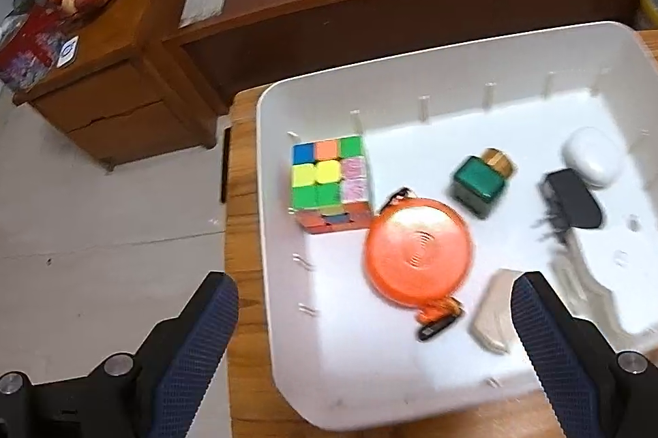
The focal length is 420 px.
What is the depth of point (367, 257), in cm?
28.0
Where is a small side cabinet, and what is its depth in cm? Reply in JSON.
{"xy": [112, 78], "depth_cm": 89.3}
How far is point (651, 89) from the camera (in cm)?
27.4
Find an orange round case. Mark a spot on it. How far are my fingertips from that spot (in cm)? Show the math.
Where the fingertips would meet: pixel (370, 277), depth ≈ 13.1 cm
Orange round case: pixel (417, 249), depth ≈ 27.5 cm
Forward = object depth - fingertip depth = 27.5 - 13.1 = 14.4 cm
Right of the fingertips ≈ 3.1 cm
Down from the fingertips ≈ 2.0 cm
Straight-line distance = √(forward² + right² + down²) = √(14.4² + 3.1² + 2.0²) = 14.9 cm
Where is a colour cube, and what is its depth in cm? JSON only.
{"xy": [331, 182], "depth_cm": 29.2}
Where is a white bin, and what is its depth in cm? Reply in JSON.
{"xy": [294, 379], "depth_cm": 22.9}
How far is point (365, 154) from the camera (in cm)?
31.0
